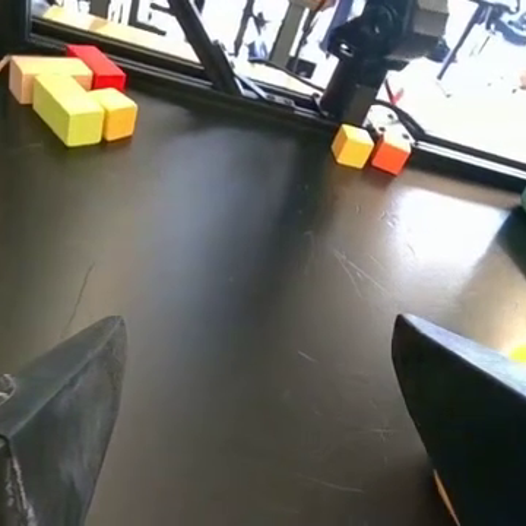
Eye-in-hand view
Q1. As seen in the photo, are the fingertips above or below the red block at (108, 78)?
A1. below

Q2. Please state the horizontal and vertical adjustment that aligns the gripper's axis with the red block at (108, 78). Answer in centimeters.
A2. left: 12 centimeters; up: 6 centimeters

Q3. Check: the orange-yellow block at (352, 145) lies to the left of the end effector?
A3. no

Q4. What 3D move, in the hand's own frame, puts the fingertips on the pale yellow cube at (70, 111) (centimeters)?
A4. left: 13 centimeters; up: 4 centimeters; forward: 28 centimeters

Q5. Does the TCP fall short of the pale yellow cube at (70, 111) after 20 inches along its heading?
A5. no

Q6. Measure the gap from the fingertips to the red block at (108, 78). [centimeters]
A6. 39 centimeters

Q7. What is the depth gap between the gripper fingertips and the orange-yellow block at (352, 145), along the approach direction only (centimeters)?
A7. 41 centimeters

